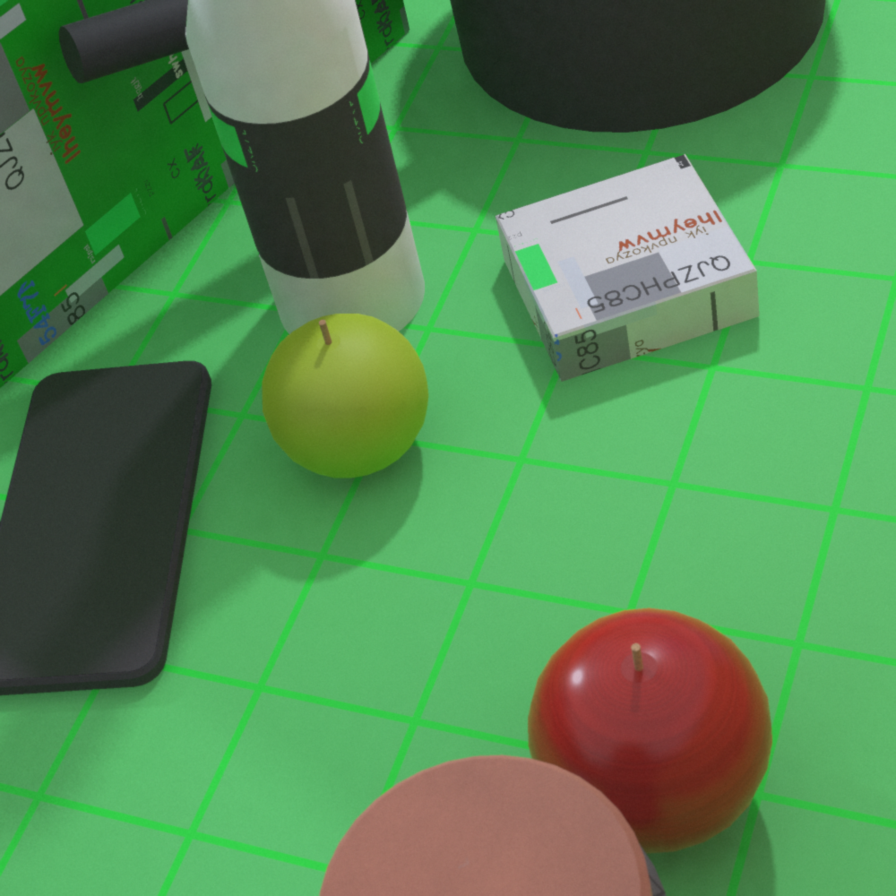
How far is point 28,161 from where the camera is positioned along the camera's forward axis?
69.8cm

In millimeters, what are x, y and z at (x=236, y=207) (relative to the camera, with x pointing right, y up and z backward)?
(-91, 104, -785)

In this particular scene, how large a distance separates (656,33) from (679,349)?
138 millimetres

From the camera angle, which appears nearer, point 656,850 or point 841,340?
point 656,850

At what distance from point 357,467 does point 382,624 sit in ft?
0.192

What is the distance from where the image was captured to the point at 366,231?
0.677m

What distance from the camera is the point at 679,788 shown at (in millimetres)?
510

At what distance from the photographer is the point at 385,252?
0.690 meters

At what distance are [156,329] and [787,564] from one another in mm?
280

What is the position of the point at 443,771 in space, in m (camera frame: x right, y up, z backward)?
(-0.001, -0.073, -0.414)

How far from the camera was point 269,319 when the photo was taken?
0.736m

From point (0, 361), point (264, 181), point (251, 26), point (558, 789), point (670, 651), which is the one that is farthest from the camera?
point (0, 361)

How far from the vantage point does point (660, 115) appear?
76.5 centimetres

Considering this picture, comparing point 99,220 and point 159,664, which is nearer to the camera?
point 159,664

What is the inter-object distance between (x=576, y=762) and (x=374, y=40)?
0.422 m

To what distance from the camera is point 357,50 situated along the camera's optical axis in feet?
2.079

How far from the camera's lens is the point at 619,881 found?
1.276 ft

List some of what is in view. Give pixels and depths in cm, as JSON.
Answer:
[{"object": "phone", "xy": [99, 526], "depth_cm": 66.7}]
